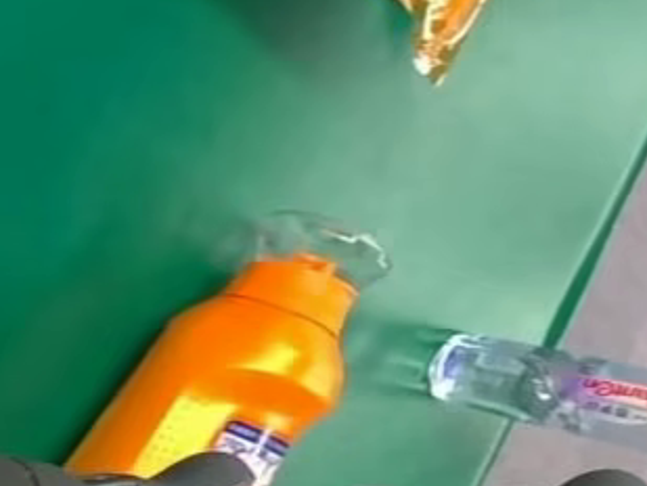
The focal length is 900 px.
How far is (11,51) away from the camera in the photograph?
0.354 meters

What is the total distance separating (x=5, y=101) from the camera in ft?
1.163

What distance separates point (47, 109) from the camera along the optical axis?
367 mm

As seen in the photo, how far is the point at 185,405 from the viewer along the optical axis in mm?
395

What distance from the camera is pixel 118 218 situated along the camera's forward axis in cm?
39.7

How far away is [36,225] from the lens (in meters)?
0.371

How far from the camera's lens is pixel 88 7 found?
0.372 m

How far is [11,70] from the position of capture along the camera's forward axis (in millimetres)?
354

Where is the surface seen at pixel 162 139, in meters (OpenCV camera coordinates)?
(-0.070, -0.045, 0.406)

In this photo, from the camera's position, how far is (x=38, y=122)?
36.6 cm
